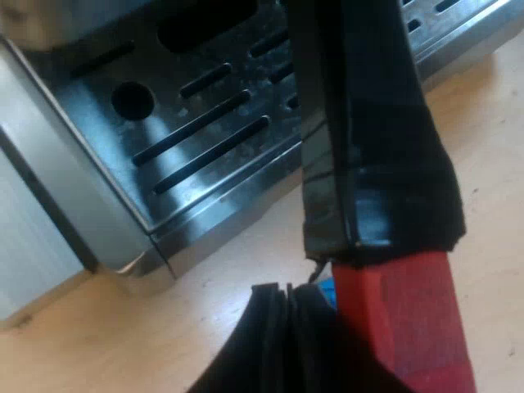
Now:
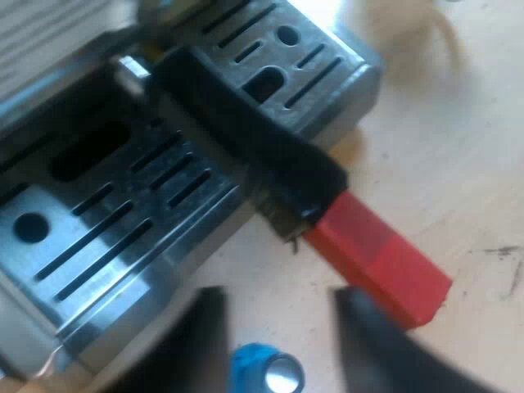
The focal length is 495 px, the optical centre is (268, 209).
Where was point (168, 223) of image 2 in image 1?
[285, 127]
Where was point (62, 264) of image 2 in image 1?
[164, 151]
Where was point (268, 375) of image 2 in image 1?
hidden
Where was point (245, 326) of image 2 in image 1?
hidden
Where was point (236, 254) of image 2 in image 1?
hidden
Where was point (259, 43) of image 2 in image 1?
out of view
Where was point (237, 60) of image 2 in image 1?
out of view
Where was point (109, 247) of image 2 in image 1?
[217, 142]
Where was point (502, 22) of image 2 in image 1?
out of view
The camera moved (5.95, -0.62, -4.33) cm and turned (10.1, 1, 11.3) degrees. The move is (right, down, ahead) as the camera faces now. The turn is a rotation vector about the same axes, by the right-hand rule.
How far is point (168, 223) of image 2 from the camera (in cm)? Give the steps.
Match in image 1: (285, 127)
Lens distortion: small
Without the rotation = (285, 127) rotated by (-10.1, -1, -11.3) degrees = (269, 214)
Shift in x = 269 - 168 = 101 px
Pixels from centre = 269 - 268 = 1 px
Depth = (focal length * move right - pixels from centre * move ahead) / shift = (495 * 5.95 - 1 * (-4.33)) / 101 = (2945.25 - (-4.33)) / 101 = 2949.58 / 101 = 29.2 cm
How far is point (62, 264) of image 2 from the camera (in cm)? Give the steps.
Match in image 1: (164, 151)
Lens distortion: small
Without the rotation = (164, 151) rotated by (-10.1, -1, -11.3) degrees = (154, 260)
Shift in x = 154 - 62 = 92 px
Pixels from centre = 154 - 268 = -114 px
Depth = (focal length * move right - pixels from centre * move ahead) / shift = (495 * 5.95 - (-114) * (-4.33)) / 92 = (2945.25 - 493.62) / 92 = 2451.63 / 92 = 26.6 cm
